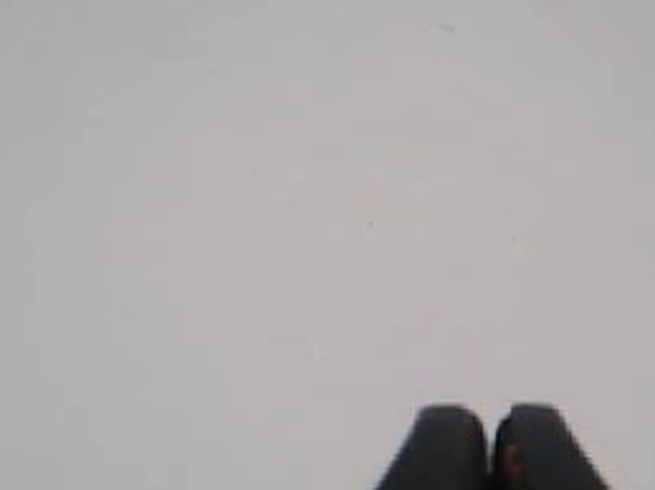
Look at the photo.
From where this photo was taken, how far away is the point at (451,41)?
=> 59.6 cm.
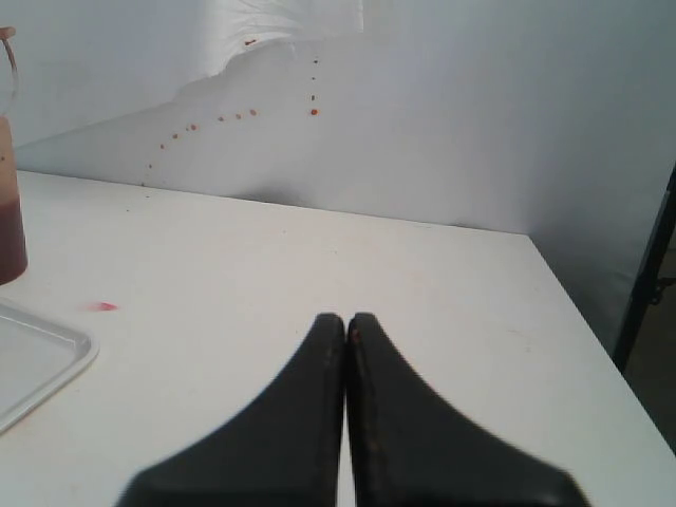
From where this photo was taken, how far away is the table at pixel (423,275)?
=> 61.5 cm.
